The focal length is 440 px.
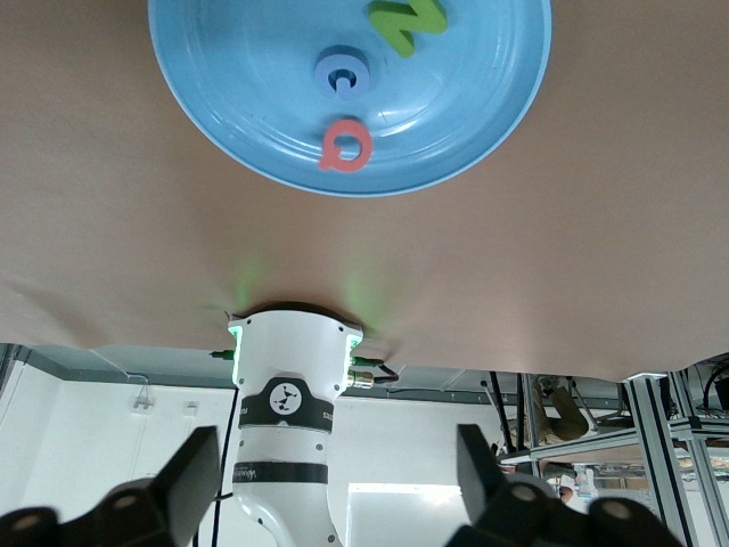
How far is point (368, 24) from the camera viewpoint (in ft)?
0.727

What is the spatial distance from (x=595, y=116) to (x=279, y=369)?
42.4cm

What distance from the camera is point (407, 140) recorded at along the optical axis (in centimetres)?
28.7

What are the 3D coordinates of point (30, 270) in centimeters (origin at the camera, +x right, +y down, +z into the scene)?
(-38.6, -0.5, 50.0)

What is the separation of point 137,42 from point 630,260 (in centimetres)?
44.2

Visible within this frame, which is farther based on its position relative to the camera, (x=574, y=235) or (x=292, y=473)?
(x=292, y=473)

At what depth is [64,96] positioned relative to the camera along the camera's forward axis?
27.5 cm

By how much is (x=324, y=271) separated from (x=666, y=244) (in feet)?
1.085

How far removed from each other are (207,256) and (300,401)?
20.1 centimetres

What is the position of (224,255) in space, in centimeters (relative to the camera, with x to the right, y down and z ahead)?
(-14.6, -2.0, 45.2)

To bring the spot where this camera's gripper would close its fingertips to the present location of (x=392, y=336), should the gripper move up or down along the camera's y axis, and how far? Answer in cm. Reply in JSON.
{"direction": "down", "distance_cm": 3.1}

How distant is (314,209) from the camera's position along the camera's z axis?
1.227ft

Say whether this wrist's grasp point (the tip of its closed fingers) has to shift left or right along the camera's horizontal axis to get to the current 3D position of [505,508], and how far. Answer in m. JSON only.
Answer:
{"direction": "right", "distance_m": 0.042}

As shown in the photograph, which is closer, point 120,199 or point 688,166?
point 688,166

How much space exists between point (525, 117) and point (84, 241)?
41.7cm

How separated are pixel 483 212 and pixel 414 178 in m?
0.094

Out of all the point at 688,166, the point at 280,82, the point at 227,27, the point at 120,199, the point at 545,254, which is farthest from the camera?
the point at 545,254

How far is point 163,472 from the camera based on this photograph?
4.71 inches

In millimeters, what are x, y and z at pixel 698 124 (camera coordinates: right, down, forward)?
(210, -95, 276)

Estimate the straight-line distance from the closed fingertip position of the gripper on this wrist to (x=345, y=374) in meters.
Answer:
0.431

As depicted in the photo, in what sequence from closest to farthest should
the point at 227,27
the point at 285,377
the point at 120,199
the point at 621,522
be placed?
the point at 621,522 → the point at 227,27 → the point at 120,199 → the point at 285,377

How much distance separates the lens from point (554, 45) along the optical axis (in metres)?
0.232

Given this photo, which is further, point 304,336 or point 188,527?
point 304,336

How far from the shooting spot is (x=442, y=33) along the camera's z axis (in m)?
0.224

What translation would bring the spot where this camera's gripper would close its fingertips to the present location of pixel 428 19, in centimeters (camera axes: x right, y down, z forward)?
(4.1, -18.5, 5.0)

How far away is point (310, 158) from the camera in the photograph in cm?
30.1

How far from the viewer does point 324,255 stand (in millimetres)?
445
